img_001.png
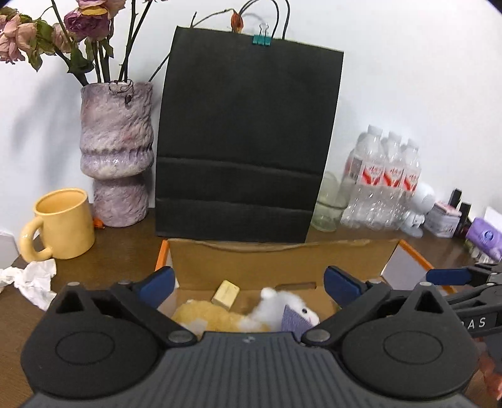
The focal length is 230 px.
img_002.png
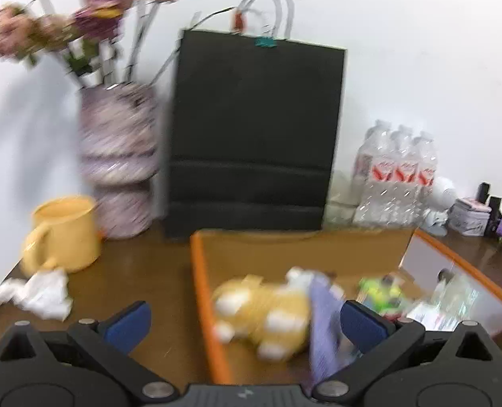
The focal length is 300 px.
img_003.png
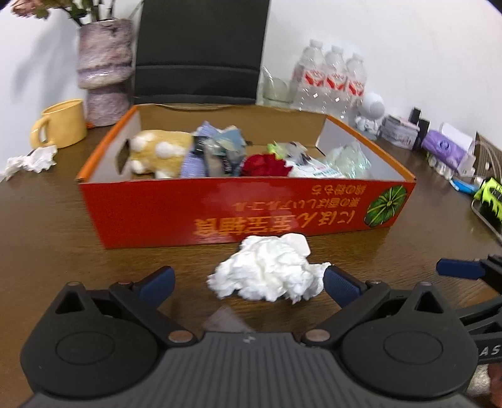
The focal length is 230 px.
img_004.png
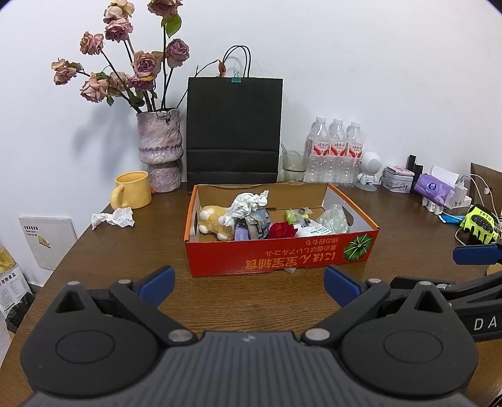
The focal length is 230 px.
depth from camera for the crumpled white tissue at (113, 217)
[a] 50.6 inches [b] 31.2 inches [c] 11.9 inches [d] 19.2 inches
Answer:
d
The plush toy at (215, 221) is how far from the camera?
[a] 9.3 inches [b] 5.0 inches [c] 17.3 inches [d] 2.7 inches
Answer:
c
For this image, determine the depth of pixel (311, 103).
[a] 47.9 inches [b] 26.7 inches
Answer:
b
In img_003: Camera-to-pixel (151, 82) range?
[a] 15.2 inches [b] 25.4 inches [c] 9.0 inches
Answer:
a
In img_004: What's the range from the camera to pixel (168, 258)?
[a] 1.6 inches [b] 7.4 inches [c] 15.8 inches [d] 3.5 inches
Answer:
c
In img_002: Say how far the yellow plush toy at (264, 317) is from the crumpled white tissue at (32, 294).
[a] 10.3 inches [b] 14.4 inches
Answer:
a
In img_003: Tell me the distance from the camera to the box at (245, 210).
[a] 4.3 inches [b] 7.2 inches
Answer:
b
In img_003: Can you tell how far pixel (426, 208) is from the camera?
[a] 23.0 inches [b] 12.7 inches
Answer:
b
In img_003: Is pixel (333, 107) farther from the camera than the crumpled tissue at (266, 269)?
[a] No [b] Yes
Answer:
b
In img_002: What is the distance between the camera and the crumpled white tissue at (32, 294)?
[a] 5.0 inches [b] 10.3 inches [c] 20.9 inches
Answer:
b
